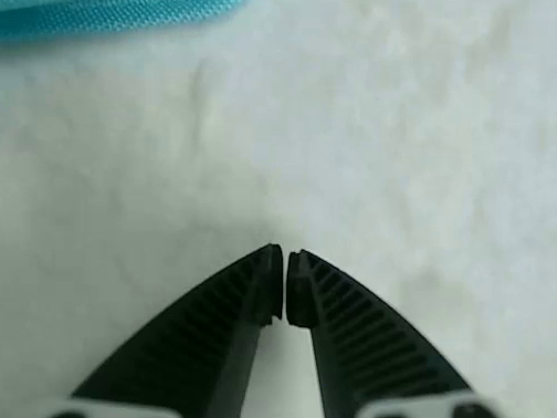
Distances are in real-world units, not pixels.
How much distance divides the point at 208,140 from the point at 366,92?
0.166 feet

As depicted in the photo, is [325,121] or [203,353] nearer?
[203,353]

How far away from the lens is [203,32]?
155 millimetres

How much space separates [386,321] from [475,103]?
0.269 feet

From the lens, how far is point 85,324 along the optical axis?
151mm

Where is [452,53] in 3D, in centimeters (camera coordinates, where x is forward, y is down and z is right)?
(15.2, -4.9, 5.4)

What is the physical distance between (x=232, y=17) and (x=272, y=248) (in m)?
0.075

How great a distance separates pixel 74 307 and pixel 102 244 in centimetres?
2.0

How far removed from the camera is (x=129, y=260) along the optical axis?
0.497ft

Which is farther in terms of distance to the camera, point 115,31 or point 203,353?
point 115,31

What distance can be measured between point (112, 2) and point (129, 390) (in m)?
0.116

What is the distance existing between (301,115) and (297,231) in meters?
0.036

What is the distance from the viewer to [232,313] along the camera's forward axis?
10.9 cm

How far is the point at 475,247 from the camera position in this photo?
0.146 m

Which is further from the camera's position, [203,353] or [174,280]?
[174,280]

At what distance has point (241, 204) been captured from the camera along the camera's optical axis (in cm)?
15.0

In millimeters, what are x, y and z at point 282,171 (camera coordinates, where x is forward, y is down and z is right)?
(151, -11, 1)

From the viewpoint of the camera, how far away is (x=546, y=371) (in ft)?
0.467

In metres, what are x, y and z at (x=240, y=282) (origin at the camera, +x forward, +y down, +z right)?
(0.120, 0.018, -0.009)

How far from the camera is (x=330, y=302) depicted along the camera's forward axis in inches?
4.40

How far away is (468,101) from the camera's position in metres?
0.150
